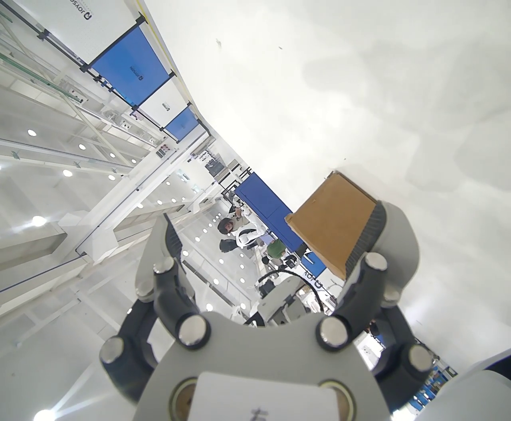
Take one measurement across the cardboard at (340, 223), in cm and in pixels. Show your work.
Actual size ≈ 8.2 cm
Edges: (313, 251), (369, 196)
Size in pixels = √((369 - 313)² + (251 - 196)²) = 78 px
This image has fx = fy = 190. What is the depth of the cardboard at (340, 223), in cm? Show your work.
Depth = focal length · actual size / size in pixels = 190 · 8.2 / 78 = 20.0 cm
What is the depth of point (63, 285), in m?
3.12
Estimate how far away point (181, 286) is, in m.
0.08
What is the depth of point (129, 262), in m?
4.53
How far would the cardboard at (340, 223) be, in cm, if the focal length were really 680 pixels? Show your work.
Depth = focal length · actual size / size in pixels = 680 · 8.2 / 78 = 71.5 cm
